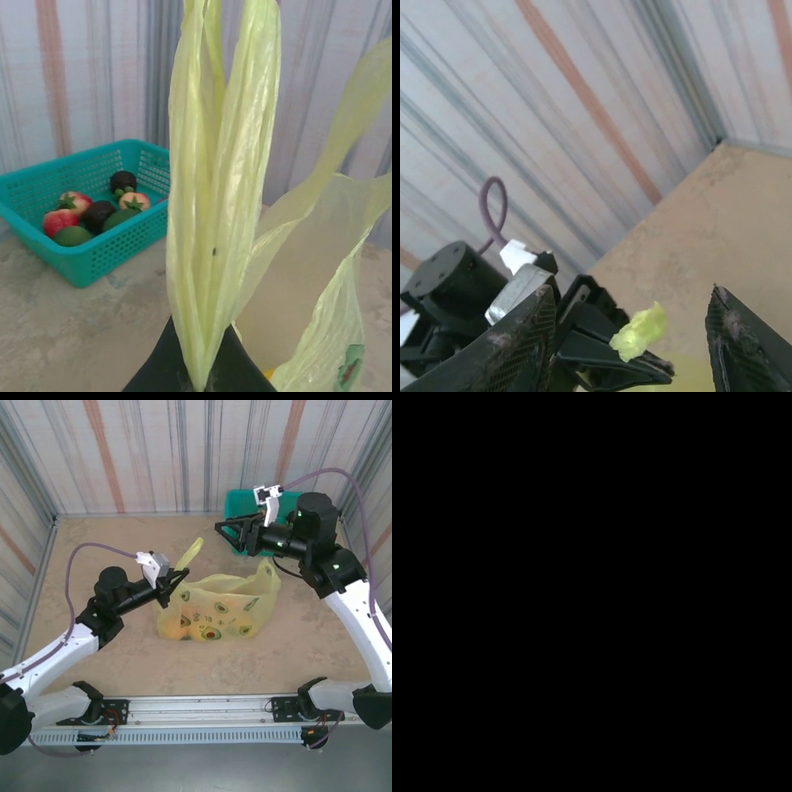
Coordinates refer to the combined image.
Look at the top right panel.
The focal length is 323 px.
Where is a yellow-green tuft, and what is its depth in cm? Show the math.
Location: (640, 330)
Opposite edges: (630, 320), (651, 344)
Size in pixels = √((651 - 630)² + (344 - 320)²) = 32 px
Actual size ≈ 2.0 cm
Depth = focal length · actual size / size in pixels = 323 · 2.0 / 32 = 20.2 cm
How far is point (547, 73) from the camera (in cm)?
69.9
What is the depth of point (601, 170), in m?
0.829
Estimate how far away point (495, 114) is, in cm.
67.5
